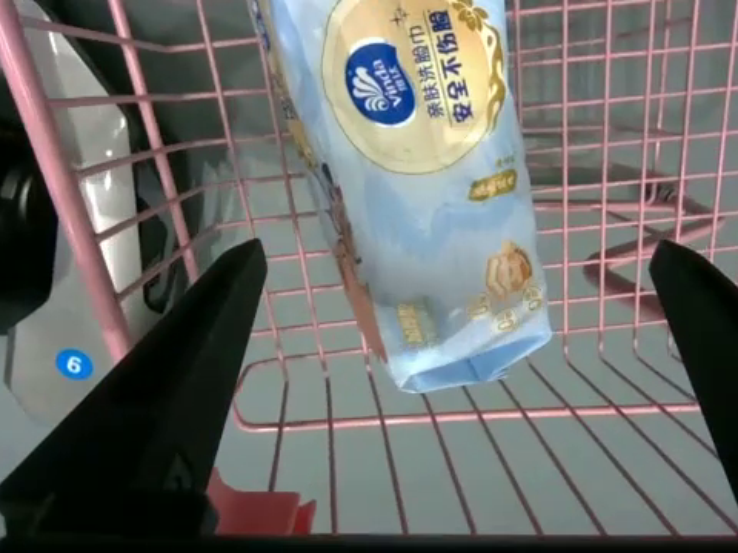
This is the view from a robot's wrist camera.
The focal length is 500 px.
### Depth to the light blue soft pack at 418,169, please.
0.157 m

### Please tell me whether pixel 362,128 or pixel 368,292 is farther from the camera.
pixel 368,292

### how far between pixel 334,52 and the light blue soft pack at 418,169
0.042 m

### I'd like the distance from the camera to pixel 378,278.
0.173 m

